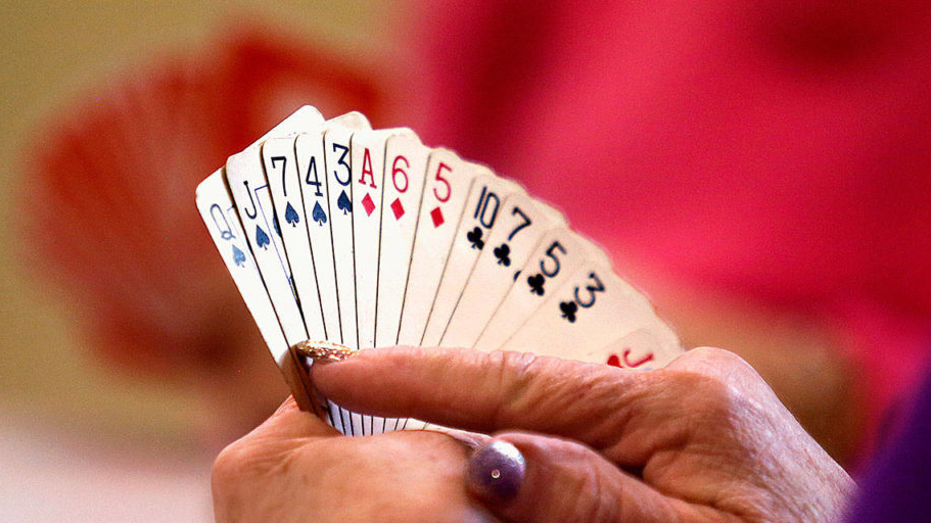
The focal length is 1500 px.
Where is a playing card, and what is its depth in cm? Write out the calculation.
Position in the image: (299, 232)
Endpoints: (296, 135), (340, 430)
Size in the image = √((340 - 296)² + (430 - 135)²) = 298 px
Real size ≈ 7.0 cm
Distance from the camera = focal length · real size / size in the image = 1500 · 7.0 / 298 = 35.2 cm
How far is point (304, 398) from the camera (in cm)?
34.5
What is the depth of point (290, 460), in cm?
32.0
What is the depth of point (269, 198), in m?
0.35
